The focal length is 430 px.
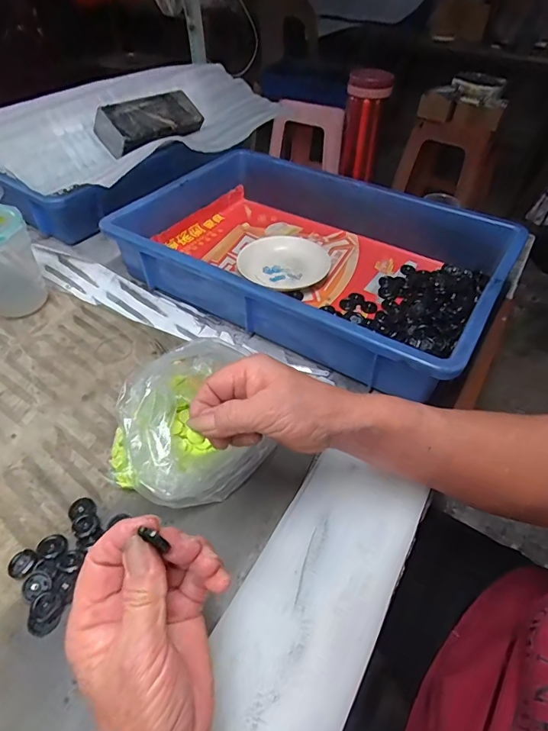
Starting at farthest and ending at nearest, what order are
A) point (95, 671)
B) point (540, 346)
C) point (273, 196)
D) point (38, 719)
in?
1. point (540, 346)
2. point (273, 196)
3. point (38, 719)
4. point (95, 671)

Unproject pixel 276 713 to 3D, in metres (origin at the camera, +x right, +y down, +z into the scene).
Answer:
(0.002, 0.206, 0.257)

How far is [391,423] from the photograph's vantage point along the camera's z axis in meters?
0.295

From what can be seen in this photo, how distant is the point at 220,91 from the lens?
0.763 metres

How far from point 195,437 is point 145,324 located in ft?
0.817

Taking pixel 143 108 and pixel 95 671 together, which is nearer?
pixel 95 671

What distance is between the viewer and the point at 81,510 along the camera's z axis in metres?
0.342

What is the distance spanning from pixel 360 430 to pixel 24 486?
280 millimetres

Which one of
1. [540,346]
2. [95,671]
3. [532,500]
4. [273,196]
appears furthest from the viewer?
[540,346]

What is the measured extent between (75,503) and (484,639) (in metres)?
0.335

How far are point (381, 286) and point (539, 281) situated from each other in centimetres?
124.4

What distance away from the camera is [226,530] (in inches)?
13.50

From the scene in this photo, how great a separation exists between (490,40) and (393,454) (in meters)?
1.383

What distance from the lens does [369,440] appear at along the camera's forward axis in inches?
11.73

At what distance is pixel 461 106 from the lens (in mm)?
1358

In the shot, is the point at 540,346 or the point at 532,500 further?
the point at 540,346

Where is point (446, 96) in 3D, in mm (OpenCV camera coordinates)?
(520, -813, 1311)

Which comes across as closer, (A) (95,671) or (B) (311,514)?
(A) (95,671)

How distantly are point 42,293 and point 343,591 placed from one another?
18.11 inches

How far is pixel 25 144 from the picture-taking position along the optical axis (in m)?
0.557

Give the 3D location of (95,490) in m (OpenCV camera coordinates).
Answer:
(-0.148, 0.104, 0.361)

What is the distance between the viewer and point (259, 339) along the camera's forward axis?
484mm

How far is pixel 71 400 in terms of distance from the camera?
0.424 metres
